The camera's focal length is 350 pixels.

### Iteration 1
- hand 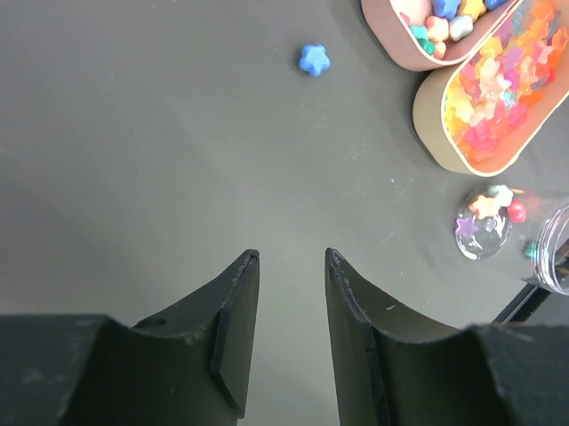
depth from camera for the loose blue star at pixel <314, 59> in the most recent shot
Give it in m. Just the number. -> 0.260
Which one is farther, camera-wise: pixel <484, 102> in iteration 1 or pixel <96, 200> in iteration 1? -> pixel <484, 102> in iteration 1

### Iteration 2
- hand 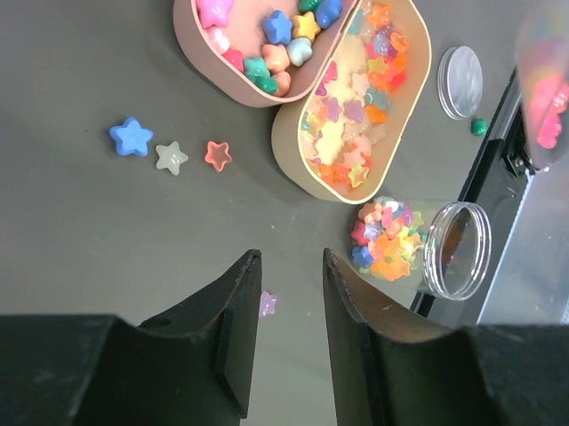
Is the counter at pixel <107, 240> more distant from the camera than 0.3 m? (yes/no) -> No
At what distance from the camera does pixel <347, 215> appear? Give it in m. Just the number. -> 0.339
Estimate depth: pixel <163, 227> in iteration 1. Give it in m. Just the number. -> 0.260
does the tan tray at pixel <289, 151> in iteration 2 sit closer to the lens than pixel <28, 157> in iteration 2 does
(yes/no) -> No
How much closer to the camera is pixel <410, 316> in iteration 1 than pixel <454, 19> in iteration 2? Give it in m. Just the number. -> 0.339
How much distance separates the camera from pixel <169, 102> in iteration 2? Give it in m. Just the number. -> 0.231
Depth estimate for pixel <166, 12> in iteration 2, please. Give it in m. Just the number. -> 0.225
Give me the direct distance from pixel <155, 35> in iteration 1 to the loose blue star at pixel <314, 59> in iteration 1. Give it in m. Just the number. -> 0.113
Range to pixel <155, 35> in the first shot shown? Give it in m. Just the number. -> 0.235
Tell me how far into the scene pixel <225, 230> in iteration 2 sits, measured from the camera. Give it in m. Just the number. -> 0.265
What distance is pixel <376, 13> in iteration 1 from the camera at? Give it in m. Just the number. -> 0.259
